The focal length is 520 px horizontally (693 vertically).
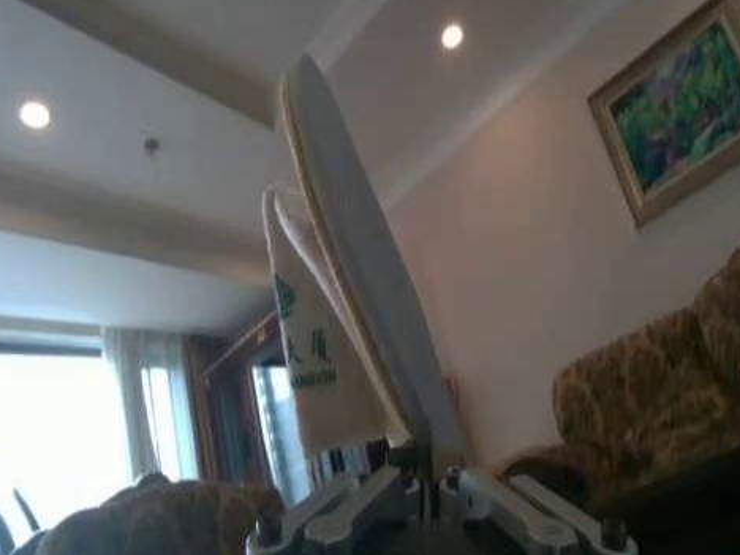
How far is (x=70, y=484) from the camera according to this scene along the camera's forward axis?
3.660m

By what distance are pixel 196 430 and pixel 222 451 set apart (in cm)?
24.4

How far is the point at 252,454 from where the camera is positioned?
4173mm

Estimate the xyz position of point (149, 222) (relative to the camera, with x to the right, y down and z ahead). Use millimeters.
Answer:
(-1423, -267, 3388)

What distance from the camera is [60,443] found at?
12.229 feet

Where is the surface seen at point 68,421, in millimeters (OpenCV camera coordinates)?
(-2198, 789, 3831)

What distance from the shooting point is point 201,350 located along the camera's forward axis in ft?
14.726

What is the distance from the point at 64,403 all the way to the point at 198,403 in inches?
36.90

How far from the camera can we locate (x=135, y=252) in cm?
324.4

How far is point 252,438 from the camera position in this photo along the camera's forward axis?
4210 millimetres

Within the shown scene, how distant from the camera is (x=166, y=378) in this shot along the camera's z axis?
432.2cm

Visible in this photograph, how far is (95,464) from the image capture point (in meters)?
3.829

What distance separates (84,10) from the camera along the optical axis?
233.6 centimetres

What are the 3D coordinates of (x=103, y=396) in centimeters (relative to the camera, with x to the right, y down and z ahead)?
(-206.7, 69.2, 406.6)
